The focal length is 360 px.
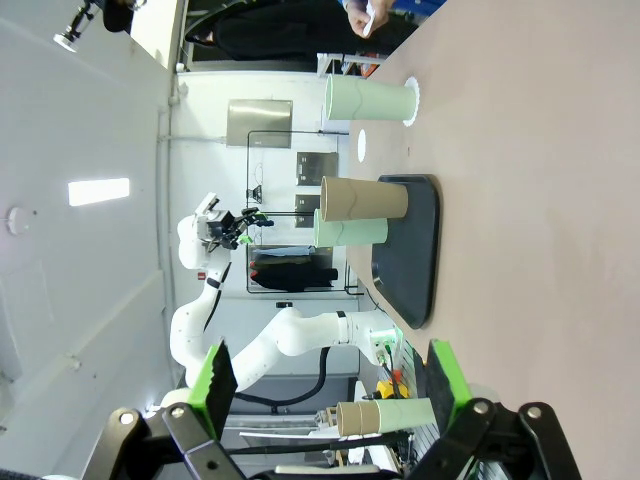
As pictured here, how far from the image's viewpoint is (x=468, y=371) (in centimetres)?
43.9

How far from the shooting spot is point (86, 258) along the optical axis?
2371 mm

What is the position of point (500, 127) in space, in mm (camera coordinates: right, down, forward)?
(201, -140, 367)

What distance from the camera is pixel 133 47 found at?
2.75m

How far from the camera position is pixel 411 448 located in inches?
34.75

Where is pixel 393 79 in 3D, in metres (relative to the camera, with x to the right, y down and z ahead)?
(0.152, -0.379, 0.738)

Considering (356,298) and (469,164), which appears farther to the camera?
(356,298)

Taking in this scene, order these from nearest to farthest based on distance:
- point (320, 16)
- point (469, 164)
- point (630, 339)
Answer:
1. point (630, 339)
2. point (469, 164)
3. point (320, 16)

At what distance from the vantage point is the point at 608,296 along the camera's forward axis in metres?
0.22

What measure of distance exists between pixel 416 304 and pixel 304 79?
13.834 feet

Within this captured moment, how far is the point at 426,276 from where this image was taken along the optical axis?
562 millimetres

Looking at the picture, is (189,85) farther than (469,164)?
Yes

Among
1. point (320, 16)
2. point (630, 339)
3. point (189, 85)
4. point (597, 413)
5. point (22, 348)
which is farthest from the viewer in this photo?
point (189, 85)

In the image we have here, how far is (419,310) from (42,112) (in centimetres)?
236.7

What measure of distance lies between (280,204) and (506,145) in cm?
407.5

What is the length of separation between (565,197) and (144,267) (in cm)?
399.1

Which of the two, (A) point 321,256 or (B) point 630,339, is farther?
(A) point 321,256

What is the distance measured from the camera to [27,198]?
5.264ft

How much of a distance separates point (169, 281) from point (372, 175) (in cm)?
402.8

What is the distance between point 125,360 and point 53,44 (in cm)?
274.9

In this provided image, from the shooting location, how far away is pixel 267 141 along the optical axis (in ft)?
13.88

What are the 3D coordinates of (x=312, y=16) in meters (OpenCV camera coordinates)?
(-0.080, -1.489, 1.986)

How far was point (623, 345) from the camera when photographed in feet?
0.65
